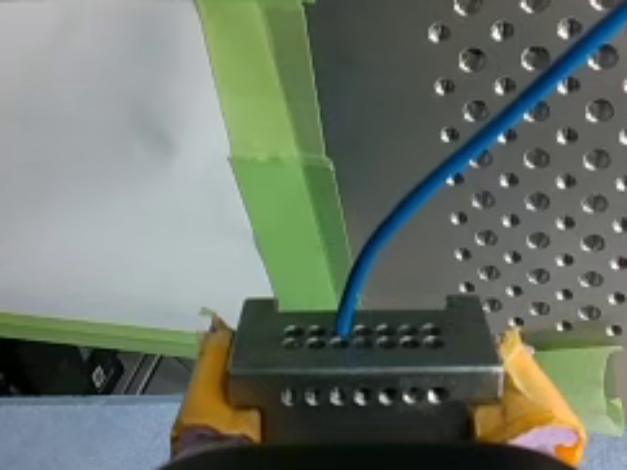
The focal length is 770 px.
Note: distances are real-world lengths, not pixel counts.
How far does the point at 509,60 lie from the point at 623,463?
0.253m

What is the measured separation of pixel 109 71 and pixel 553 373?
0.226 metres

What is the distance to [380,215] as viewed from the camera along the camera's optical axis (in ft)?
1.041

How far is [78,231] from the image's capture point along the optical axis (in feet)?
1.283

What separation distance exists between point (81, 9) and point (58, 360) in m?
0.693

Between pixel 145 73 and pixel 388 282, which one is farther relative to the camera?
pixel 388 282

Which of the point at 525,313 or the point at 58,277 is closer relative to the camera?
the point at 525,313

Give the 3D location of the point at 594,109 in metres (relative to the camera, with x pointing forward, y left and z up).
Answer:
(0.256, -0.094, 0.042)

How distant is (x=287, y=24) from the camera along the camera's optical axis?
10.52 inches

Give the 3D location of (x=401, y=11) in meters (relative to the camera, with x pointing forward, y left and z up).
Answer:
(0.250, -0.028, 0.072)

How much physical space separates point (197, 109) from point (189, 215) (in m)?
0.062

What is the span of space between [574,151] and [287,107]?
0.105 meters

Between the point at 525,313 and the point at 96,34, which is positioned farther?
the point at 525,313

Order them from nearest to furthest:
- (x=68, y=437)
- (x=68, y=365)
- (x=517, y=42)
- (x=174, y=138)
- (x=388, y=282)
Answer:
(x=517, y=42) → (x=174, y=138) → (x=388, y=282) → (x=68, y=437) → (x=68, y=365)

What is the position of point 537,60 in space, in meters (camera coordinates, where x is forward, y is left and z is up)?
(0.252, -0.073, 0.057)

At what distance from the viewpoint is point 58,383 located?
0.926 m

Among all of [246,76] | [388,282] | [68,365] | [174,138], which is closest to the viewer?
[246,76]

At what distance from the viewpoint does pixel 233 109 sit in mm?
301

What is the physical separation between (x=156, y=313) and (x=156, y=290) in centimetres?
2.2

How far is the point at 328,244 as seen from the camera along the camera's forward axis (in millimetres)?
339

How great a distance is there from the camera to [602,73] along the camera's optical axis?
0.244 m

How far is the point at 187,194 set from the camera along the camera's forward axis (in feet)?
1.131

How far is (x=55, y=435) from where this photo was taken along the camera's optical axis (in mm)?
457
